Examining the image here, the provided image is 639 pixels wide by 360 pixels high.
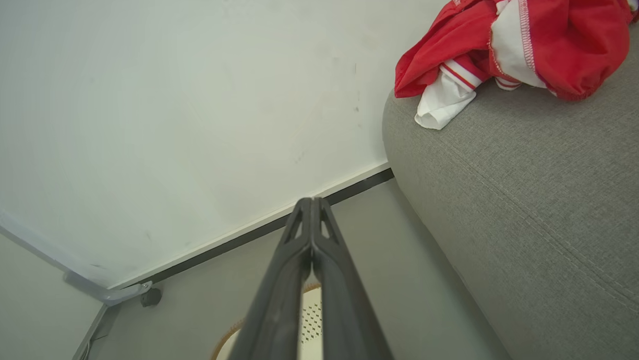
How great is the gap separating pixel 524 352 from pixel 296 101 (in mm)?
595

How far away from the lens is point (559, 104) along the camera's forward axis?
0.780ft

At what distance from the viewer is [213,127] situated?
0.64 meters

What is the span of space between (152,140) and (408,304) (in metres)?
0.71

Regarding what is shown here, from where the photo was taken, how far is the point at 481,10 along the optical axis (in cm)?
26.7

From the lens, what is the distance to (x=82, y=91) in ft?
1.85

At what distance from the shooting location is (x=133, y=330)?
2.547 feet

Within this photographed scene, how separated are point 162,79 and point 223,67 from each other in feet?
0.46

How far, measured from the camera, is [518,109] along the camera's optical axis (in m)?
0.26

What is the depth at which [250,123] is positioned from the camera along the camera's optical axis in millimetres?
641

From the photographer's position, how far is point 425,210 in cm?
40.9

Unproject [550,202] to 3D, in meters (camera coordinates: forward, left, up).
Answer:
(0.197, -0.187, -0.018)

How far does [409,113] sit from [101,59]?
2.084 ft

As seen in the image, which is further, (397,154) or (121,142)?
(121,142)

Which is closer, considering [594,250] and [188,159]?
[594,250]

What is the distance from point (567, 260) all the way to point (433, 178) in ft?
0.59

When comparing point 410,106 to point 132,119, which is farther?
point 132,119

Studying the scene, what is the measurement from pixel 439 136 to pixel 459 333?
13.78 inches

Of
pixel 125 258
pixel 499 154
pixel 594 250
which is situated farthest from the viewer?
pixel 125 258

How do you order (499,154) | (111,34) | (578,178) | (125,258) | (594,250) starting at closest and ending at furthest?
(594,250) → (578,178) → (499,154) → (111,34) → (125,258)

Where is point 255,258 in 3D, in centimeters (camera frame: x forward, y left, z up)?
(78.9, 20.4, -24.9)

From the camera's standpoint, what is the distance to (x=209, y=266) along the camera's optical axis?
33.51 inches

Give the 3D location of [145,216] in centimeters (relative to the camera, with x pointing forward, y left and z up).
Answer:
(75.5, 52.7, -11.0)
